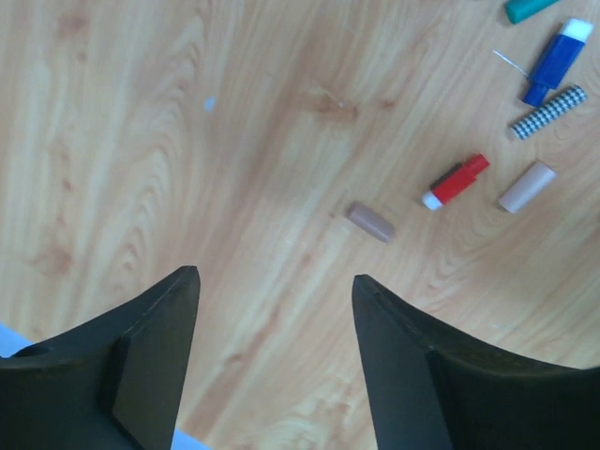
From where the picture was taken, the spot at (134, 187) is about 29.1 cm away.
From where the picture was taken, the spot at (312, 187) is about 26.6 cm away.
From where the picture was taken, the spot at (493, 171) is about 24.3 cm away.
From where the picture was taken, the spot at (157, 238) is about 30.2 cm away.
From where the picture was taken, the spot at (167, 369) is about 10.7 cm away.
From where the picture was taken, the spot at (115, 206) is about 29.9 cm away.
